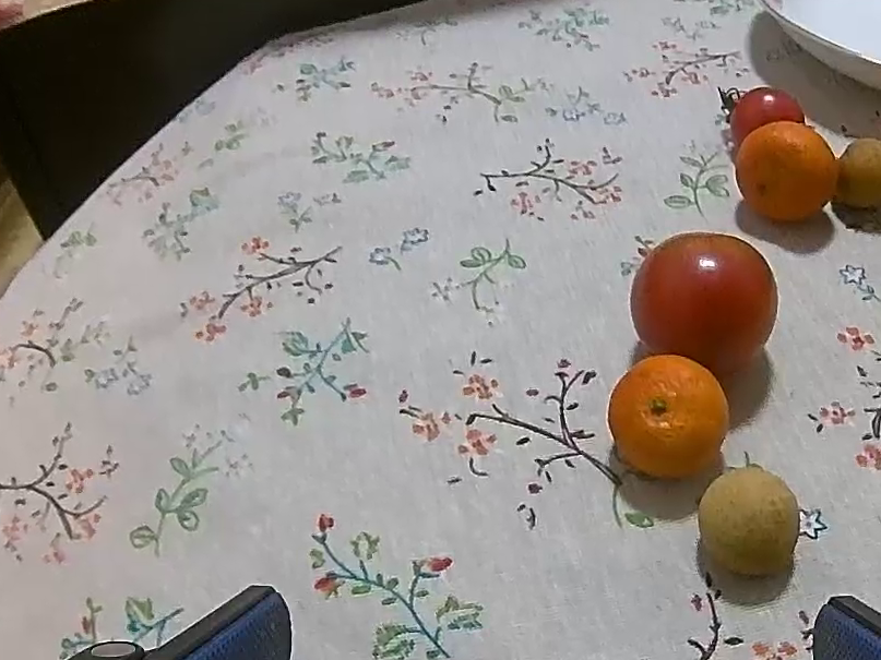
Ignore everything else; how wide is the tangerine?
31 mm
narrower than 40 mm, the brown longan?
Yes
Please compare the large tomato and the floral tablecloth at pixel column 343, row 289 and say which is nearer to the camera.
The large tomato
